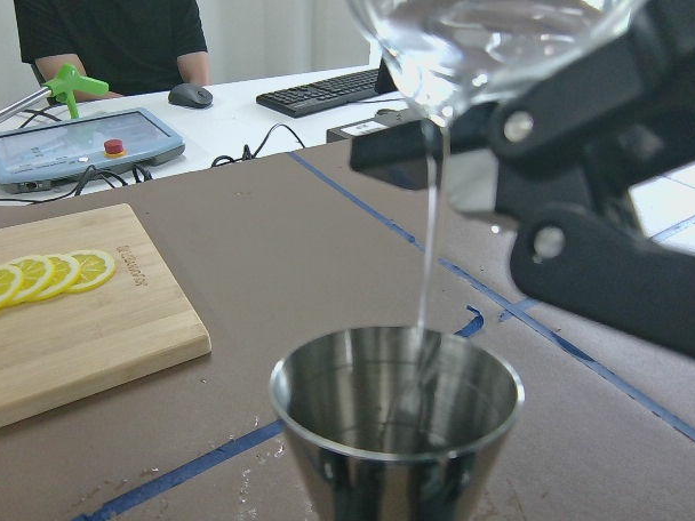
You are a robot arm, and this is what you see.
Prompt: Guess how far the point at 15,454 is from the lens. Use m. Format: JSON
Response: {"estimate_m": 0.316}

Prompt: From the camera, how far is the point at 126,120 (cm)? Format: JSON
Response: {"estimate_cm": 100.6}

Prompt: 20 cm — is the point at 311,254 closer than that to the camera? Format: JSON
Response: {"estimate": false}

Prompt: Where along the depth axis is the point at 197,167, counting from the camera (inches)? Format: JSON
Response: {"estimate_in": 35.9}

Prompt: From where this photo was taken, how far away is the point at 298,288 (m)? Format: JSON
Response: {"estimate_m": 0.469}

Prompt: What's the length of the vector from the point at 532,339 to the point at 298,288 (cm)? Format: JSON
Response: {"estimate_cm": 19.9}

